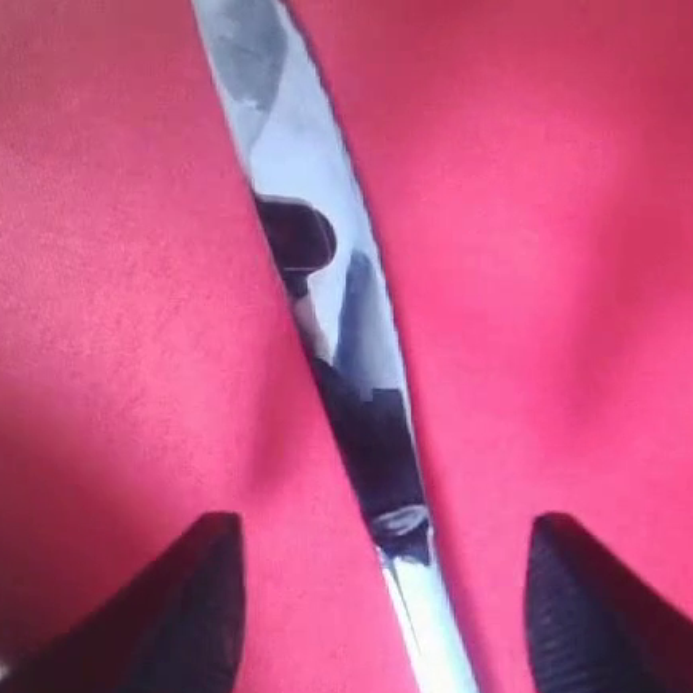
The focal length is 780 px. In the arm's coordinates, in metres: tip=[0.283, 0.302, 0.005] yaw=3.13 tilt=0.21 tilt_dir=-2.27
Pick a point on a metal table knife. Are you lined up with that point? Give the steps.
Metal table knife: at (292, 152)
Spot straight below the gripper: (374, 519)
Gap right in the picture ≈ -0.015 m
Gap up in the picture ≈ 0.063 m
Picture right, in the arm's axes = (cos(yaw), sin(yaw)) = (cos(3.13), sin(3.13)) = (-1.000, 0.012)
Picture up, in the arm's axes = (-sin(yaw), cos(yaw)) = (-0.012, -1.000)
Move = gap right × picture right + gap up × picture up = -0.015 × (-1.000, 0.012) + 0.063 × (-0.012, -1.000) = (0.014, -0.063) m
New position = tip + move = (0.283, 0.302) + (0.014, -0.063) = (0.297, 0.239) m
Length of the move = √(0.014² + (-0.063)²) = 0.065 m
Lined up (within 0.02 m)? 0.065 ≥ 0.02, so no
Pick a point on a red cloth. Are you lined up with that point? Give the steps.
Red cloth: at (631, 203)
Spot straight below the gripper: (374, 519)
Gap right in the picture ≈ 0.045 m
Gap up in the picture ≈ 0.057 m
Picture right, in the arm's axes = (cos(yaw), sin(yaw)) = (cos(3.13), sin(3.13)) = (-1.000, 0.012)
Picture up, in the arm's axes = (-sin(yaw), cos(yaw)) = (-0.012, -1.000)
Move = gap right × picture right + gap up × picture up = 0.045 × (-1.000, 0.012) + 0.057 × (-0.012, -1.000) = (-0.046, -0.056) m
New position = tip + move = (0.283, 0.302) + (-0.046, -0.056) = (0.237, 0.246) m
Length of the move = √((-0.046)² + (-0.056)²) = 0.072 m
Lined up (within 0.02 m)? 0.072 ≥ 0.02, so no
